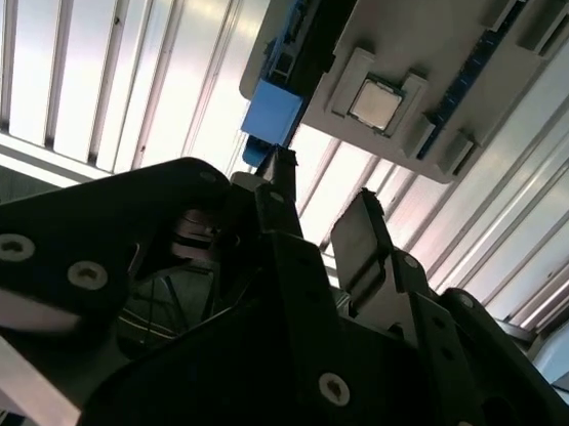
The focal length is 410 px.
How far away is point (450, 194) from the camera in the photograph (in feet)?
1.259

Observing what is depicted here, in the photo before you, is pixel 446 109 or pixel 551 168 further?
pixel 551 168

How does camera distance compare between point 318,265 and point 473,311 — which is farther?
point 473,311

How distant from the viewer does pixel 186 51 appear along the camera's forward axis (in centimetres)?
32.9

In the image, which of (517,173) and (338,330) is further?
(517,173)

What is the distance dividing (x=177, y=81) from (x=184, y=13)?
5.3 centimetres

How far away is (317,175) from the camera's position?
1.249 ft

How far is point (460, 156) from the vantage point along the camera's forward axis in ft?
1.085

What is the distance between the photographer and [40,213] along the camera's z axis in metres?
0.076

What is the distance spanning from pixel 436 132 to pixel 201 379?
0.303m

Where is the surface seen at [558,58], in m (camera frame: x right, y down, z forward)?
(0.217, -0.123, 0.315)

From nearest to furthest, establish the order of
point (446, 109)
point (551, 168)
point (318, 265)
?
1. point (318, 265)
2. point (446, 109)
3. point (551, 168)

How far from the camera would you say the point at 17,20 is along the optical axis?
0.324 m

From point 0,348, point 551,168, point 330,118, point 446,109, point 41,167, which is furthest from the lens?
point 41,167

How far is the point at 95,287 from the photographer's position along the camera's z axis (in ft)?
0.222

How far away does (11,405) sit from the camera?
0.241ft

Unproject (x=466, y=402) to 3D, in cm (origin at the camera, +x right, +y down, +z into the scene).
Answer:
(3.3, 3.4, 7.2)

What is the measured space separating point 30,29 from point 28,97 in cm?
5.9

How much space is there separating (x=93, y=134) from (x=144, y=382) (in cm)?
36.2

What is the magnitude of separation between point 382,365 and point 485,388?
0.032m

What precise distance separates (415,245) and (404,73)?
0.178 m

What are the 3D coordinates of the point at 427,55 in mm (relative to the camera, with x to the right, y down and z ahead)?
(111, -122, 312)

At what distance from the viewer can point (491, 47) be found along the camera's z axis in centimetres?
28.6
